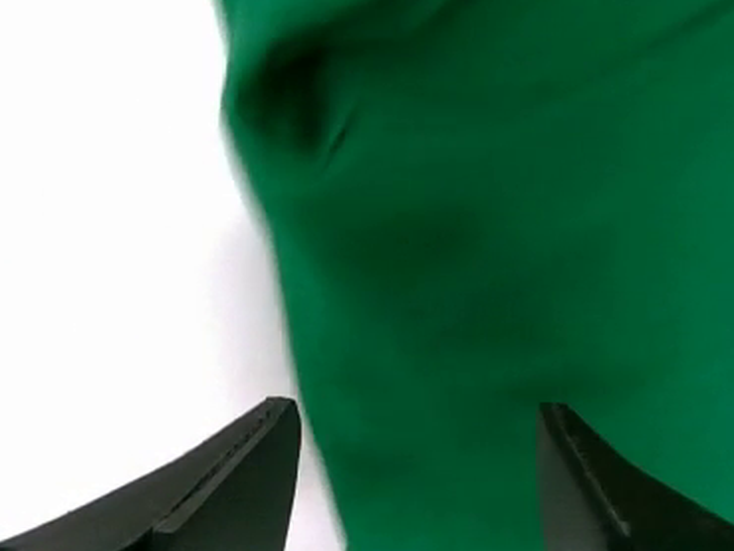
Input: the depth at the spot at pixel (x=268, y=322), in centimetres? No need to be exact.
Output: Approx. 21 centimetres.
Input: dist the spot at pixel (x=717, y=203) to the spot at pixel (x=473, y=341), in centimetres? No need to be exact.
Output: Approx. 7 centimetres.
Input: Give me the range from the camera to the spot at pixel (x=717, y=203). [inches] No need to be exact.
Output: Approx. 7 inches.
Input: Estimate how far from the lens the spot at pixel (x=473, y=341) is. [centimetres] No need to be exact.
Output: Approx. 20 centimetres.
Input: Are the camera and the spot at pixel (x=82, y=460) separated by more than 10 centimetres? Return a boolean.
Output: True
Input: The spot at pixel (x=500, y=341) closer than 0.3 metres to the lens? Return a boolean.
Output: True
